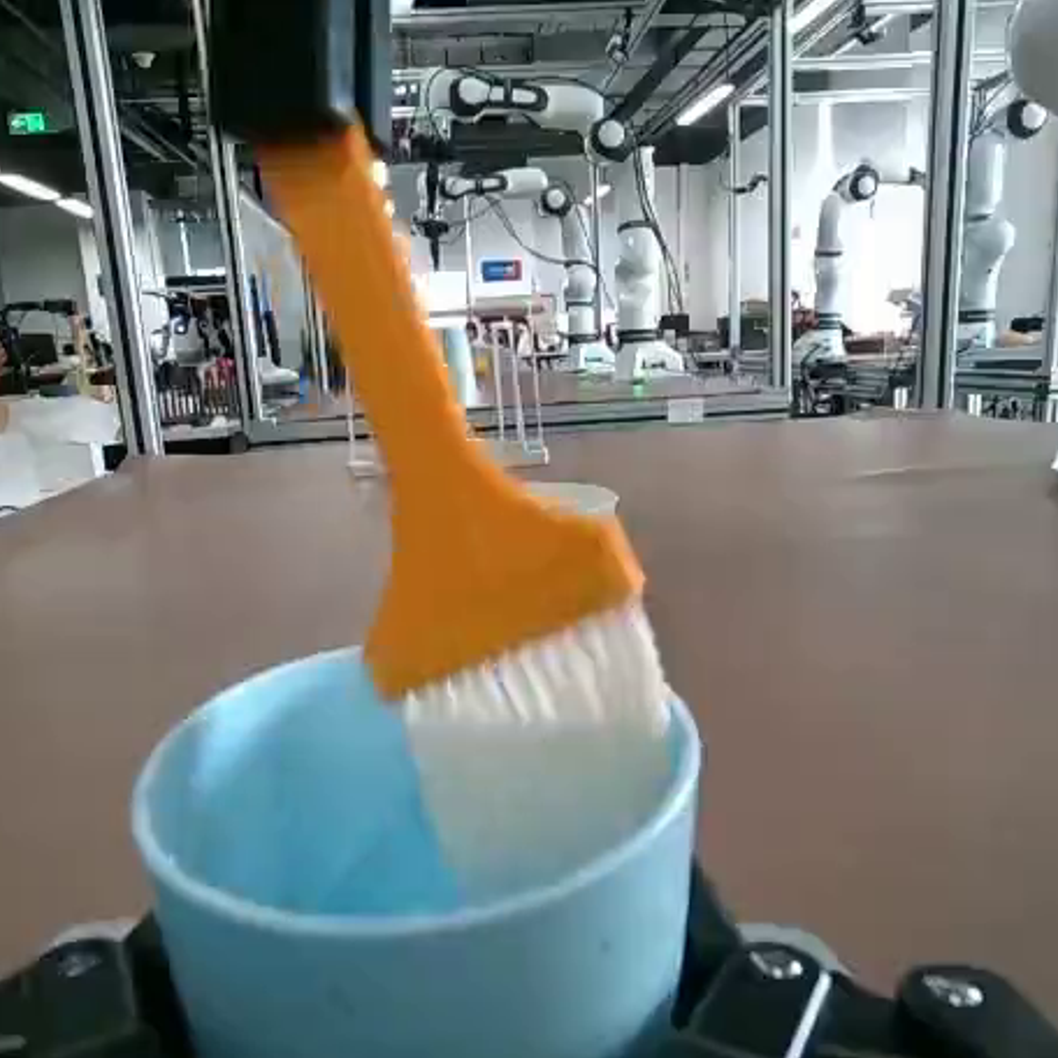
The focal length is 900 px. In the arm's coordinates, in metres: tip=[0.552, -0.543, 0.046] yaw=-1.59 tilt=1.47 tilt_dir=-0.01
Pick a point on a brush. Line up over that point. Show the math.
Brush: at (469, 458)
Where the gripper would land: (459, 857)
Offset right in the picture: about 0.010 m
Offset up in the picture: about -0.033 m, ignoring height (the point only appears above the landing spot because of the viewpoint)
Picture right, in the arm's axes = (cos(yaw), sin(yaw)) = (cos(-1.59), sin(-1.59)) = (-0.019, -1.000)
Picture up, in the arm's axes = (-sin(yaw), cos(yaw)) = (1.000, -0.019)
Move = offset right * picture right + offset up * picture up = 0.010 * (-0.019, -1.000) + (-0.033) * (1.000, -0.019) = (-0.033, -0.009) m
Goal = tip + move = (0.552, -0.543) + (-0.033, -0.009) = (0.519, -0.552) m
Length of the move = sqrt((-0.033)^2 + (-0.009)^2) = 0.034 m
Lined up to begin with (within 0.02 m)? 0.034 >= 0.02, so no
